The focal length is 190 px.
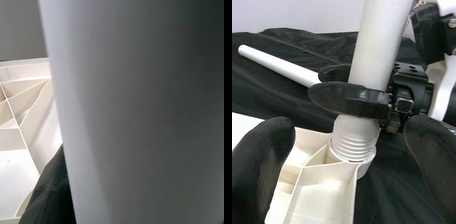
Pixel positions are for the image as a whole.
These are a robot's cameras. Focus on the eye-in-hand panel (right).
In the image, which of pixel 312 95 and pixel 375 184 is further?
pixel 375 184

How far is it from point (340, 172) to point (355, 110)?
100mm

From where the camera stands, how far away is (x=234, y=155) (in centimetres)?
5.9

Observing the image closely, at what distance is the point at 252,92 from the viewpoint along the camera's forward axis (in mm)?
359

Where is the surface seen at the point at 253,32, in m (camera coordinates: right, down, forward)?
(-0.278, -0.247, 0.568)

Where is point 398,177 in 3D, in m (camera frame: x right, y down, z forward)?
(0.073, 0.088, 0.258)

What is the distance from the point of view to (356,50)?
0.155m

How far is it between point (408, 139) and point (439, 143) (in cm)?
2.7

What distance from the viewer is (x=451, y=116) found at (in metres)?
0.161

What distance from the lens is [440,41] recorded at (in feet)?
0.433

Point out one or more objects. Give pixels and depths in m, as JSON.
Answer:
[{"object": "leg", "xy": [352, 142], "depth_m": 0.197}]

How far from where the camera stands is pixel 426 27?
5.05 inches

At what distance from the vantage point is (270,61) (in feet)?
1.391

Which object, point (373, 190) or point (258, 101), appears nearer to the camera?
point (373, 190)

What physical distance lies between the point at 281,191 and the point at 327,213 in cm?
5.8

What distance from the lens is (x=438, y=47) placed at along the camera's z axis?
0.135 meters

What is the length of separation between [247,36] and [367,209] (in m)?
0.580

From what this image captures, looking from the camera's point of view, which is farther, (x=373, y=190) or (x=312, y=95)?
(x=373, y=190)
